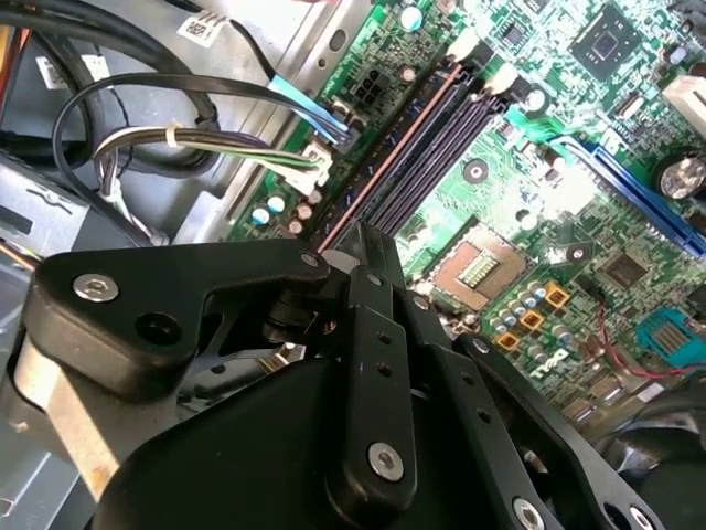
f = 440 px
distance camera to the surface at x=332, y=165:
19.5 centimeters
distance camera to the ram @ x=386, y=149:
17.7 centimeters
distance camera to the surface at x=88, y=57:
17.8 centimeters
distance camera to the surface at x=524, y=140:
20.2 centimeters
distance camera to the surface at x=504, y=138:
20.1 centimeters
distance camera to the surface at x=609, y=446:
22.4 centimeters
